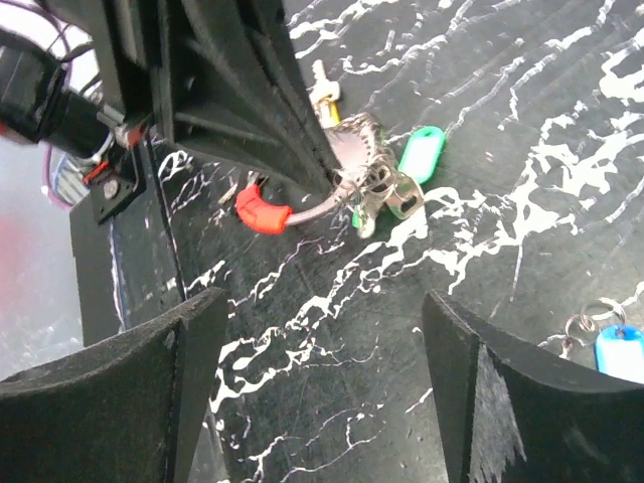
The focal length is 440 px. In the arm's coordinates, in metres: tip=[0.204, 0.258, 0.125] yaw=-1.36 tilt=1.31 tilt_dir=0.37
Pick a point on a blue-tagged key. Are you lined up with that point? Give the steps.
Blue-tagged key: at (624, 347)
Where the gripper would land if lowered vertically: (429, 344)
Error right in the picture: about 0.090 m
Error up in the picture: about -0.011 m
Picture right, in the arm's axes = (cos(yaw), sin(yaw)) = (cos(-1.36), sin(-1.36)) = (0.209, -0.978)
Picture up, in the arm's axes = (-sin(yaw), cos(yaw)) = (0.978, 0.209)
Move = error right * picture right + error up * picture up = 0.090 * (0.209, -0.978) + (-0.011) * (0.978, 0.209) = (0.008, -0.090) m
Goal = tip + move = (0.204, 0.258) + (0.008, -0.090) = (0.212, 0.168) m
Length of the move = sqrt(0.008^2 + (-0.090)^2) = 0.090 m
Lined up (within 0.02 m)? 0.090 >= 0.02, so no
